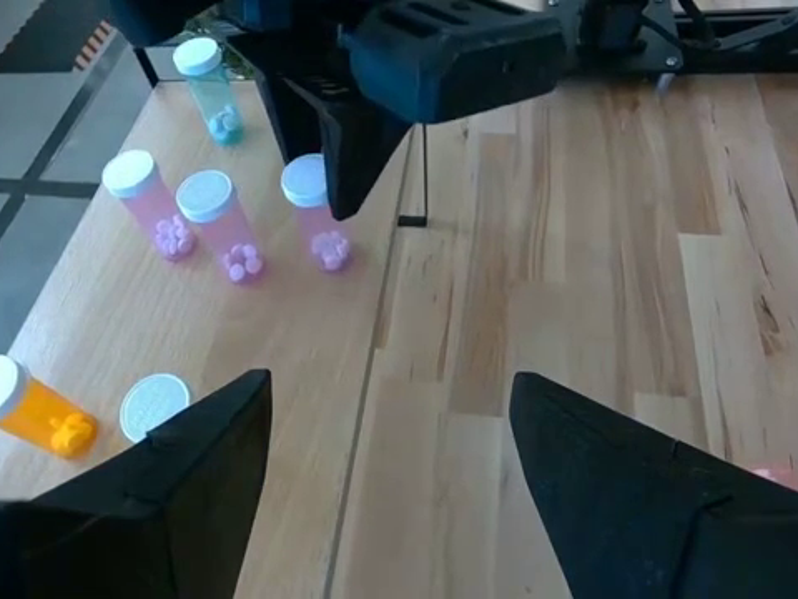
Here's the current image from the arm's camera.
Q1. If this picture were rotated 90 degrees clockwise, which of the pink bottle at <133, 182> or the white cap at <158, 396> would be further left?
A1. The white cap

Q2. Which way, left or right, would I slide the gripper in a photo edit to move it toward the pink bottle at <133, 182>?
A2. Left

